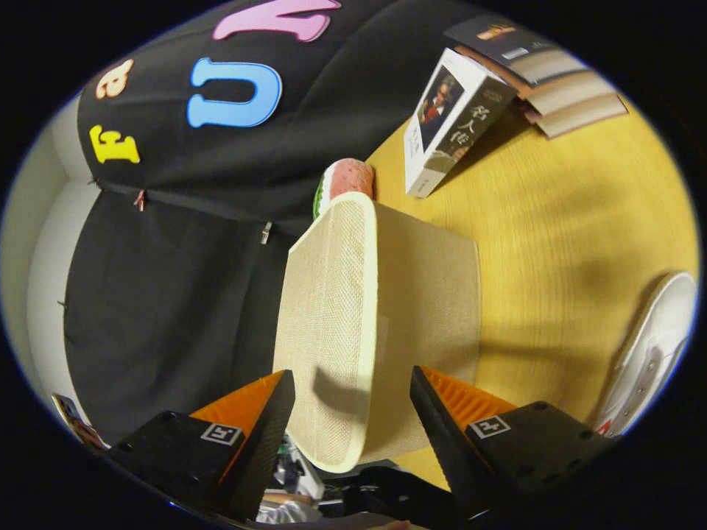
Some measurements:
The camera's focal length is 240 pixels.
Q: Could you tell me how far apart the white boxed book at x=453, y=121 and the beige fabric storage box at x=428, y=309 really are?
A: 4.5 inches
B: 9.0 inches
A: B
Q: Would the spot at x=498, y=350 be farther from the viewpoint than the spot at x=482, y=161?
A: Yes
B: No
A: B
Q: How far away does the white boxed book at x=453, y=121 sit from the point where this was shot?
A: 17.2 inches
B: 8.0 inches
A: B
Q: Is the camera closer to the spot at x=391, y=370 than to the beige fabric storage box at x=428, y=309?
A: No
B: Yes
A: B
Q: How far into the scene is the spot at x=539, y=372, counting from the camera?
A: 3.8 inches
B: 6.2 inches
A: B
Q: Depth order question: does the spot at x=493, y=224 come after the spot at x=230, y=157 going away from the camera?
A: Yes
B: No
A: B
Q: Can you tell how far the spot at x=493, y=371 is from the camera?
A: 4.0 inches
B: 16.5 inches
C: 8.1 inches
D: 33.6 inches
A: C
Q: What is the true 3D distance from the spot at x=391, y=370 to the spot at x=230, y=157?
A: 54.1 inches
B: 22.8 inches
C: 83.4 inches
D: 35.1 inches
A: D
